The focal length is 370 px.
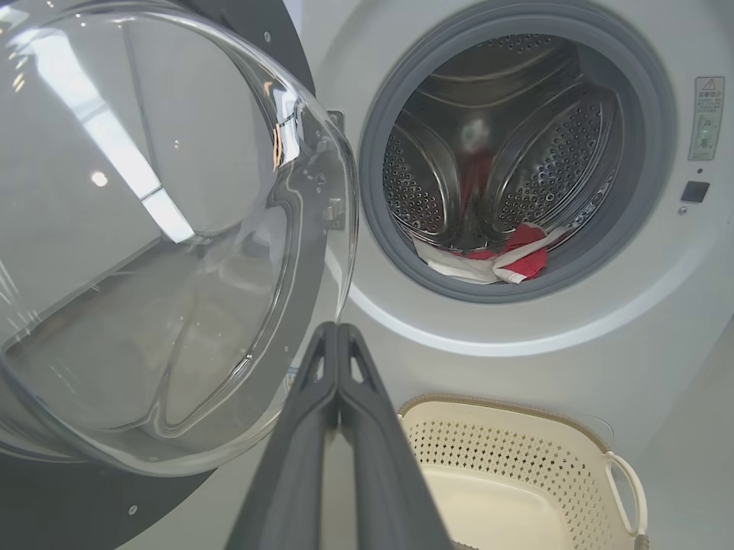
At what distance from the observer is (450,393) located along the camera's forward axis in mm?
571

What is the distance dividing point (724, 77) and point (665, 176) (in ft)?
0.319

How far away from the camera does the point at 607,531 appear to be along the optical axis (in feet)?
1.487

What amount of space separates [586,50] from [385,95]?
0.669 ft

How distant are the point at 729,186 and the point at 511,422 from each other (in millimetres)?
383

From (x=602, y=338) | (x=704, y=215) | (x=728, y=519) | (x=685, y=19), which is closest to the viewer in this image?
(x=685, y=19)

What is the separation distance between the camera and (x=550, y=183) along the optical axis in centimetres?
73.9

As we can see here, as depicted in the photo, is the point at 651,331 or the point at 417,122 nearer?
the point at 651,331

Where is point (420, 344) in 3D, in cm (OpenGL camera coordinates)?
(7.7, -9.9, -53.6)

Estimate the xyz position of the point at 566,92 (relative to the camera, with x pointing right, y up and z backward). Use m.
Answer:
(0.339, 0.312, -0.675)

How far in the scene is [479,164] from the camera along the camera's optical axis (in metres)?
0.757

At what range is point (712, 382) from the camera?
861 millimetres

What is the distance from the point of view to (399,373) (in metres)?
0.567

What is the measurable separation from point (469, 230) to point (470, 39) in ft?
1.512

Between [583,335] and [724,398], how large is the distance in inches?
23.81

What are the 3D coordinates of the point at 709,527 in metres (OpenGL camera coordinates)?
(0.520, -0.382, -0.559)

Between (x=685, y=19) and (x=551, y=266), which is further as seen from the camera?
(x=551, y=266)

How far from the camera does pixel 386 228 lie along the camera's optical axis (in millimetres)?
485

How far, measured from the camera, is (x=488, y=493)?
58.1 centimetres

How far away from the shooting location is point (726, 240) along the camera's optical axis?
1.374 ft

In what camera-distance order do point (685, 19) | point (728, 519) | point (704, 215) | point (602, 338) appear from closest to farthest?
point (685, 19), point (704, 215), point (602, 338), point (728, 519)

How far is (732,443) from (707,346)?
1.362ft

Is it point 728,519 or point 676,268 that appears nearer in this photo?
point 676,268
